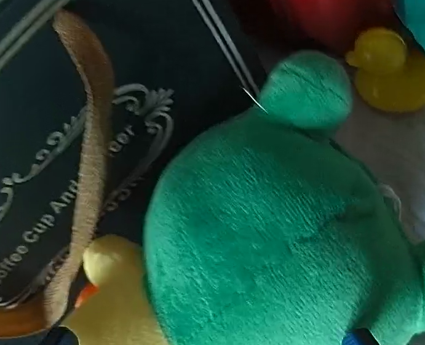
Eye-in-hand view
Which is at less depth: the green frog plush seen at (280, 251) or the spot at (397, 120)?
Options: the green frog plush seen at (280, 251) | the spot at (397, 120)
the green frog plush seen at (280, 251)

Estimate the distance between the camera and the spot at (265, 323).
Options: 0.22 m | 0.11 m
0.11 m

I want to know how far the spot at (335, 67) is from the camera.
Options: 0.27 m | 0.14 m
0.14 m

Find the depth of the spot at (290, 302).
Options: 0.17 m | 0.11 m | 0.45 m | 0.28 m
0.11 m

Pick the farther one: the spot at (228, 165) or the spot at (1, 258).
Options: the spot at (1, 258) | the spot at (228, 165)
the spot at (1, 258)

